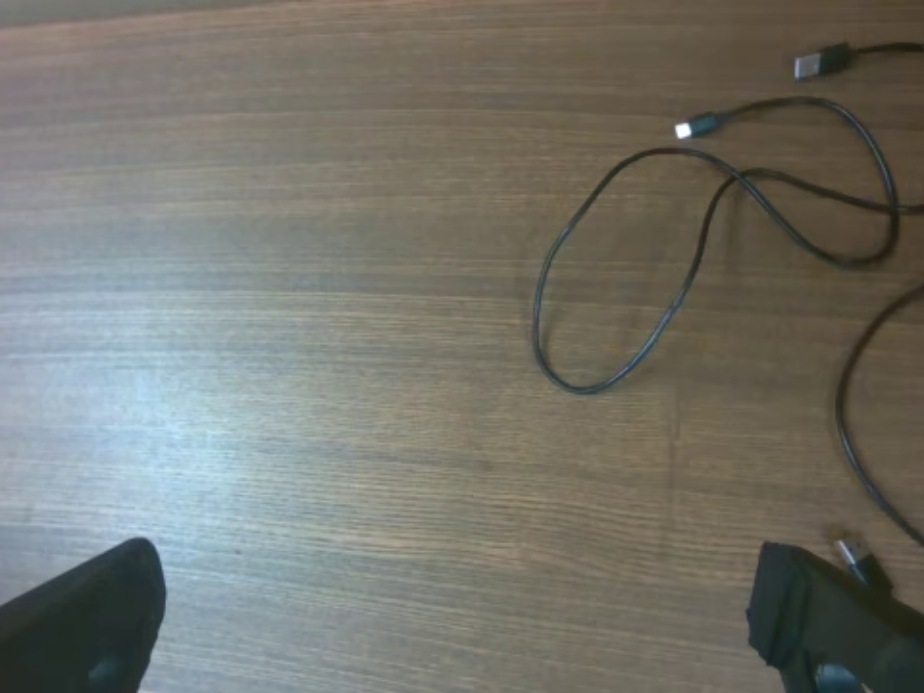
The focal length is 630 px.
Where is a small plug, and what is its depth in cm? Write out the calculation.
Location: (830, 58)
Edges: (795, 70), (854, 53)
Size in pixels = √((854 - 795)² + (70 - 53)²) = 61 px
True size ≈ 3.6 cm
Distance = focal length · true size / size in pixels = 630 · 3.6 / 61 = 37.2 cm
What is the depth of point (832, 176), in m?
0.362
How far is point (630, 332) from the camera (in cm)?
35.4
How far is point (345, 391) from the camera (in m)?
0.370
